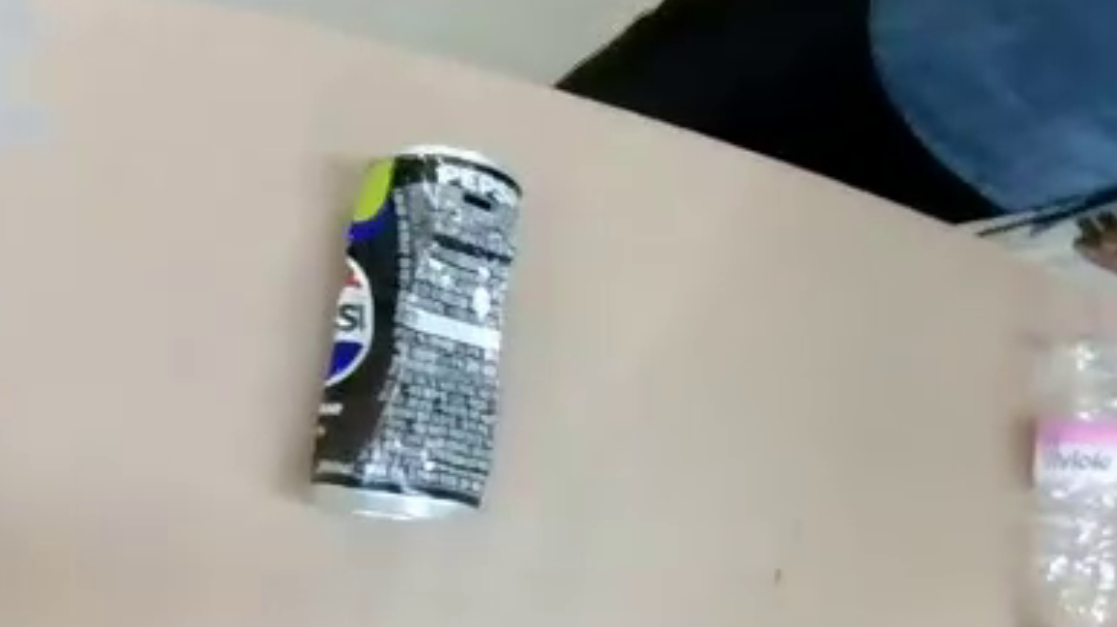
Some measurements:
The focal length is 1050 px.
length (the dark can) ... 4 inches
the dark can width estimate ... 2 inches
